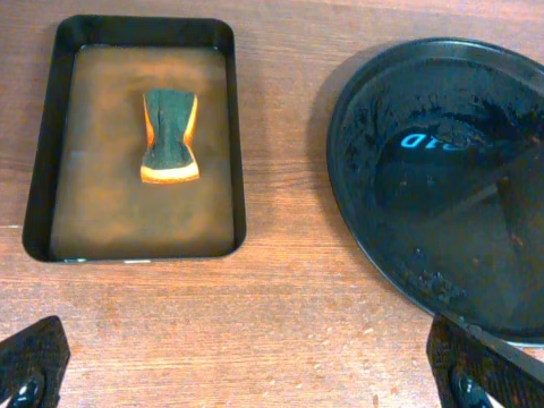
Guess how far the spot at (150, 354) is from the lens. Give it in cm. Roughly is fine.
31
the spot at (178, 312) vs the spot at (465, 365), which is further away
spot at (178, 312)
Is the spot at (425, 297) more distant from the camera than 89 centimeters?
No.
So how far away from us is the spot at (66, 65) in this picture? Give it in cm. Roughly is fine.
38
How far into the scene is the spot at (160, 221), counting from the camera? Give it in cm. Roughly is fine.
35
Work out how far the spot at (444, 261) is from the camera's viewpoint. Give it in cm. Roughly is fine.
38
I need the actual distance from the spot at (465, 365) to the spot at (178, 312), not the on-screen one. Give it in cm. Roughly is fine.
28
